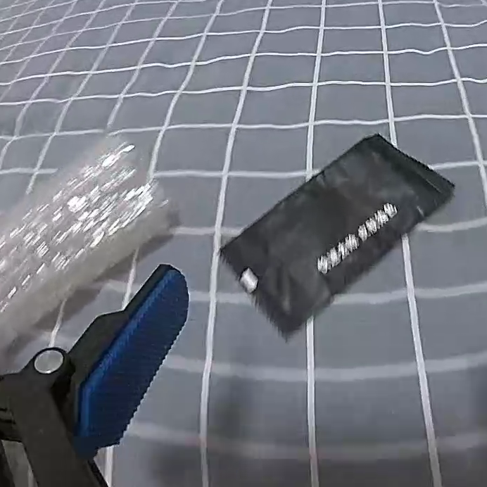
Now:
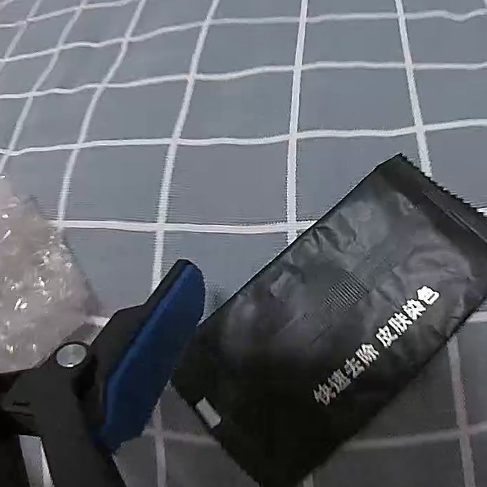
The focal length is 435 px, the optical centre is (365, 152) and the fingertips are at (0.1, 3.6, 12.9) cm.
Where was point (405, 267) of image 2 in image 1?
[376, 194]
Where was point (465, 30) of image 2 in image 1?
[430, 60]
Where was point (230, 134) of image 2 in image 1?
[269, 122]
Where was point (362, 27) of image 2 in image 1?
[358, 59]
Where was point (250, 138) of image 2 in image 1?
[282, 125]
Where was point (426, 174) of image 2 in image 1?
[394, 145]
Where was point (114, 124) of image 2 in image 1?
[190, 114]
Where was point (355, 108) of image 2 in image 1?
[349, 109]
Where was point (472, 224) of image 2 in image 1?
[422, 173]
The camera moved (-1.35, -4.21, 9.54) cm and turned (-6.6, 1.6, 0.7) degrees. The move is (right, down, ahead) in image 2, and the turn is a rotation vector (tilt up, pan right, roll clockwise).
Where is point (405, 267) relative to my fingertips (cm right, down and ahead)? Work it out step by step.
In image 1: (376, 194)
Lens distortion: small
Without the rotation = (376, 194) rotated by (6.6, -1.6, -0.7) degrees = (364, 144)
Disparity in y = 144 - 267 = -123 px
Pixels from centre = 144 - 152 = -8 px
Depth = (focal length * move down - pixels from centre * move ahead) / disparity = (435 * (-4.21) - (-8) * 9.54) / (-123) = (-1831.35 - (-76.32)) / (-123) = -1755.03 / (-123) = 14.3 cm
Right of the camera ~ 1.4 cm
Down from the camera ~ 3.9 cm
From the fingertips = (right, down, depth) - fingertips = (1.4, 3.9, 14.3) - (0.1, 3.6, 12.9) = (1.3, 0.3, 1.4) cm
If I closed now, would that point be between the fingertips? maybe
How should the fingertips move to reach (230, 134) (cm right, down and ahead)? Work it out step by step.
In image 1: (269, 122)
Lens distortion: small
Without the rotation = (269, 122) rotated by (6.6, -1.6, -0.7) degrees = (254, 72)
Disparity in y = 72 - 134 = -62 px
Pixels from centre = 72 - 152 = -80 px
Depth = (focal length * move down - pixels from centre * move ahead) / disparity = (435 * (-4.21) - (-80) * 9.54) / (-62) = (-1831.35 - (-763.2)) / (-62) = -1068.15 / (-62) = 17.2 cm
Right of the camera ~ -5.6 cm
Down from the camera ~ -0.7 cm
From the fingertips = (right, down, depth) - fingertips = (-5.6, -0.7, 17.2) - (0.1, 3.6, 12.9) = (-5.7, -4.3, 4.3) cm
If I closed now, would that point be between the fingertips? no
